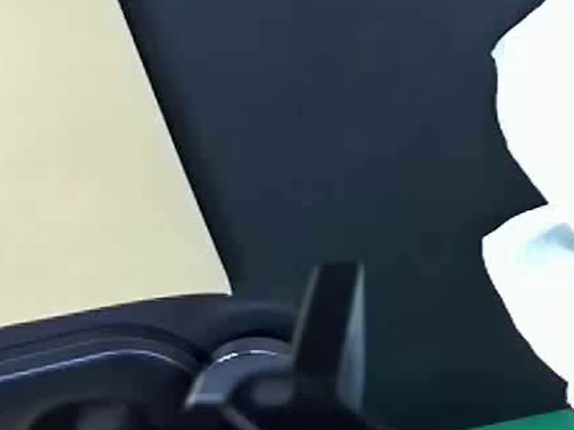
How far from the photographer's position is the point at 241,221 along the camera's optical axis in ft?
2.29

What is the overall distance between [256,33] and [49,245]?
0.707ft

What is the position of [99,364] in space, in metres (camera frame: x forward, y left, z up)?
(0.756, 0.135, -0.110)

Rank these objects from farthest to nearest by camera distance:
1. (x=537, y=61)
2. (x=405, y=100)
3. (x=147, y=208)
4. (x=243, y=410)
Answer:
(x=147, y=208) → (x=405, y=100) → (x=537, y=61) → (x=243, y=410)

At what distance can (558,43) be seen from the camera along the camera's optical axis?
0.56 m

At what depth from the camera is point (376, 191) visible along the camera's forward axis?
68.0 centimetres

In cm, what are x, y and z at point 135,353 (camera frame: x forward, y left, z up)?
(75.6, 10.9, -10.2)

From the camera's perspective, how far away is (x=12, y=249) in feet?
2.33

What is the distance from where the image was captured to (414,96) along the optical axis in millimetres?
635

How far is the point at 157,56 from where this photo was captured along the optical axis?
0.62 m

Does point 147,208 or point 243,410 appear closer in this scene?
point 243,410

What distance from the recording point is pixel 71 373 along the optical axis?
0.76 metres

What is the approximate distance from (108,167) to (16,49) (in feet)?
0.31

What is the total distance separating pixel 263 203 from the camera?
0.69 metres

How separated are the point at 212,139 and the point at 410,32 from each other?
15.0 cm

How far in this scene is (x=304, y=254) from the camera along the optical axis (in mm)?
714

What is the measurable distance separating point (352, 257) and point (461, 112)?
0.14 metres

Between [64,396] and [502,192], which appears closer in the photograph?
[502,192]

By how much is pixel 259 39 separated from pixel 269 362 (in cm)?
24.1

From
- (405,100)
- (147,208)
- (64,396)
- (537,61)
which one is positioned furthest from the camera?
(64,396)

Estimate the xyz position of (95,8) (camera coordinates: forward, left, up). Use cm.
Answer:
(59.9, 11.0, 12.2)

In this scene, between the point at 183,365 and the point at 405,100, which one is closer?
the point at 405,100

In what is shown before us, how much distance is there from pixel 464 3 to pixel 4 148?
30.6cm
